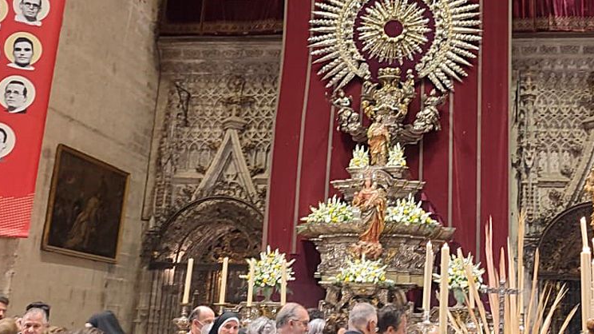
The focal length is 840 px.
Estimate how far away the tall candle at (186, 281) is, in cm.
694.3
